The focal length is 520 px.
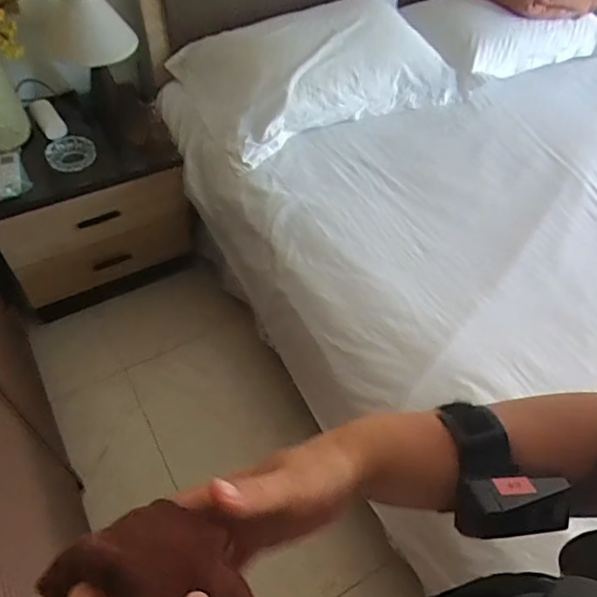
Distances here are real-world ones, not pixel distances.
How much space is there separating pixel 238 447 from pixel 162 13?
119.1 cm

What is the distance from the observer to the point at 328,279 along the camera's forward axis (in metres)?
1.124

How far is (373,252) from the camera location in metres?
1.165

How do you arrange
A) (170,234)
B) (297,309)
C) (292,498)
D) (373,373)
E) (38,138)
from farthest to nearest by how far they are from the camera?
(170,234), (38,138), (297,309), (373,373), (292,498)

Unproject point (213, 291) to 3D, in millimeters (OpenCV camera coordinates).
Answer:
(-268, -21, 1630)

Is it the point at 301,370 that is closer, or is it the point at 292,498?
the point at 292,498

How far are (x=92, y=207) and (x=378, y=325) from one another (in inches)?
32.86

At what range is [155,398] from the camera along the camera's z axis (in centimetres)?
144.0

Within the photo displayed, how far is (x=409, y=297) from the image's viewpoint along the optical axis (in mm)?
1094

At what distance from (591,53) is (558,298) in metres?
1.198

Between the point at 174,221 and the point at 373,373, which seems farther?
the point at 174,221

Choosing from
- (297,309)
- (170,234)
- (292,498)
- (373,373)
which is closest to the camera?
(292,498)

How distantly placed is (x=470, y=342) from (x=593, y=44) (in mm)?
1425

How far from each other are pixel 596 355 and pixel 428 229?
17.68 inches

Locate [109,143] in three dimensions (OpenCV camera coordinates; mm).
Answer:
(-580, -476, 1591)

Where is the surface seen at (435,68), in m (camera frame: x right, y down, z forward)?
(0.419, -0.701, 1.578)

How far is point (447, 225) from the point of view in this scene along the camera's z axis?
1258mm

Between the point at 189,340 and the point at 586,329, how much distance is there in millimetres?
1013

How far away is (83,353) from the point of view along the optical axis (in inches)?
58.72

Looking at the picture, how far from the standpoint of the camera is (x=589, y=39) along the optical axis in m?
1.789

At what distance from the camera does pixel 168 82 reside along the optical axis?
4.961 ft

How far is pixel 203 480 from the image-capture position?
4.534 ft

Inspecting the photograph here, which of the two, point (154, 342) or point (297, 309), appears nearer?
point (297, 309)
